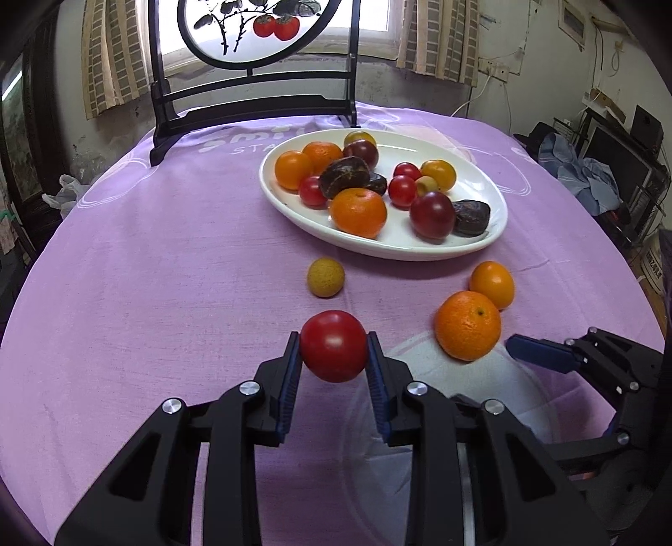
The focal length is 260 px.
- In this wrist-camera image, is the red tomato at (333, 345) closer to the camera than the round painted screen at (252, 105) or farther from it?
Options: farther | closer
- closer
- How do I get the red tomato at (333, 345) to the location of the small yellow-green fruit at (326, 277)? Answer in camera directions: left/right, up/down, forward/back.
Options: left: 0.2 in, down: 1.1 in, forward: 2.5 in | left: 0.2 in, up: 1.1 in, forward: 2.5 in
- left: 0.2 in, up: 1.1 in, forward: 2.5 in
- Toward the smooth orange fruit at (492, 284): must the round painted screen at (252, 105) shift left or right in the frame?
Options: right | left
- right
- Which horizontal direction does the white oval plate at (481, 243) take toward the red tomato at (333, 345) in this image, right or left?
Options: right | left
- left
